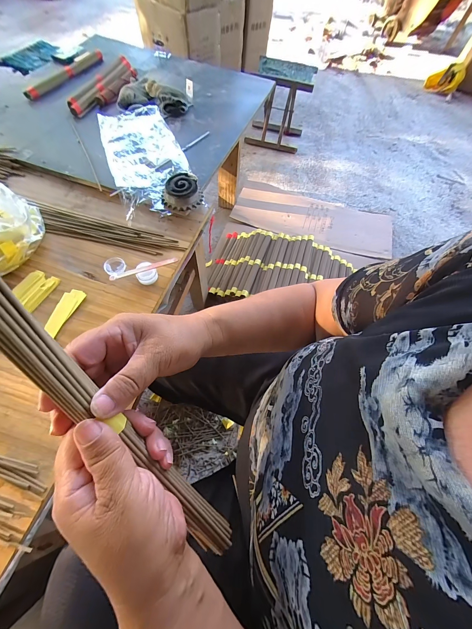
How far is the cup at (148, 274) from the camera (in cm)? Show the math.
Endpoints: (146, 261), (146, 286)
True span ≈ 4.6 cm
Apparent span = 286 - 261 = 25 px
Focal length ≈ 250 px
Depth = focal length · true span / apparent span = 250 · 4.6 / 25 = 46.0 cm
